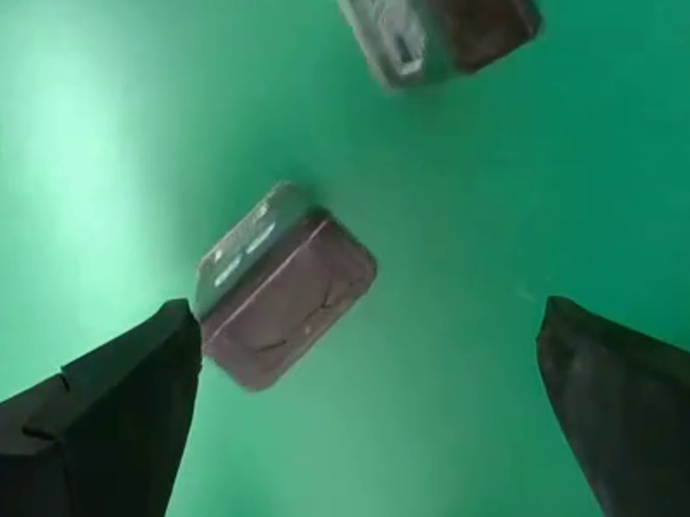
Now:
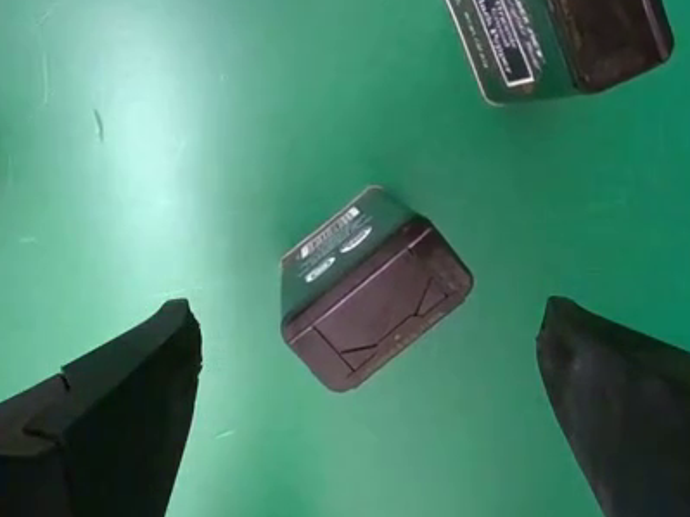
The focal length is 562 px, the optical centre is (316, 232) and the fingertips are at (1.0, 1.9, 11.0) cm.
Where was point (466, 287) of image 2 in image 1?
[370, 273]
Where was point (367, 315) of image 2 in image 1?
[276, 312]
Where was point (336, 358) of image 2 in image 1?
[250, 358]
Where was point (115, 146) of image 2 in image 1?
[12, 163]
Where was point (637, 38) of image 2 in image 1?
[507, 18]
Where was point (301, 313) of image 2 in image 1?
[209, 317]
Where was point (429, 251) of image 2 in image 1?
[329, 242]
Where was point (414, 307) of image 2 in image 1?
[322, 298]
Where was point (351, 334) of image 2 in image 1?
[263, 332]
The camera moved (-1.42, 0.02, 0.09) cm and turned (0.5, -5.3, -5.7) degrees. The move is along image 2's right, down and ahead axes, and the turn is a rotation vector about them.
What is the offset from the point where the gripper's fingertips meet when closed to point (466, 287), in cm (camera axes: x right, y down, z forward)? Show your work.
Match in image 1: (370, 273)
Lens distortion: small
Without the rotation = (370, 273) rotated by (-0.5, 5.3, 5.7) degrees = (418, 286)
Parallax in x = 418 − 466 = -48 px
Pixels from centre = 418 − 316 = 102 px
Depth = (focal length × move right − pixels from centre × move ahead) ÷ parallax = (562 × (-1.42) − 102 × 0.09) ÷ (-48) = (-798.04 − 9.18) ÷ (-48) = -807.22 ÷ (-48) = 16.8 cm
Right of the camera = (x − centre x) × depth ÷ focal length = (466 − 316) × 16.8 ÷ 562 = 4.5 cm
Down from the camera = (y − centre y) × depth ÷ focal length = (287 − 232) × 16.8 ÷ 562 = 1.6 cm
From the fingertips = (right, down, depth) − fingertips = (4.5, 1.6, 16.8) − (1.0, 1.9, 11.0) = (3.5, -0.3, 5.8) cm
Would closing now pinch that exact spot? no
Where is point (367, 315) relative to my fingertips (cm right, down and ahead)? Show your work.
Match in image 1: (276, 312)
Lens distortion: small
Without the rotation = (276, 312) rotated by (-0.5, 5.3, 5.7) degrees = (320, 315)
Parallax in x = 320 − 367 = -47 px
Pixels from centre = 320 − 316 = 4 px
Depth = (focal length × move right − pixels from centre × move ahead) ÷ parallax = (562 × (-1.42) − 4 × 0.09) ÷ (-47) = (-798.04 − 0.36) ÷ (-47) = -798.4 ÷ (-47) = 17.0 cm
Right of the camera = (x − centre x) × depth ÷ focal length = (367 − 316) × 17.0 ÷ 562 = 1.5 cm
Down from the camera = (y − centre y) × depth ÷ focal length = (315 − 232) × 17.0 ÷ 562 = 2.5 cm
From the fingertips = (right, down, depth) − fingertips = (1.5, 2.5, 17.0) − (1.0, 1.9, 11.0) = (0.5, 0.6, 6.0) cm
Would closing now pinch that exact spot? no
